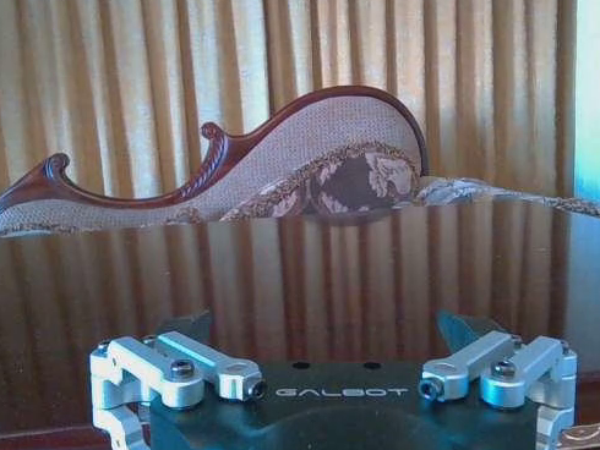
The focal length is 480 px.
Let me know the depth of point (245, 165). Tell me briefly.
Roughly 1.76 m.

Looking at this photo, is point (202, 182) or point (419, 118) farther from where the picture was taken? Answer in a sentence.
Point (419, 118) is deeper.

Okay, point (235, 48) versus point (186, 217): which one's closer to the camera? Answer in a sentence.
The nearer one is point (186, 217).

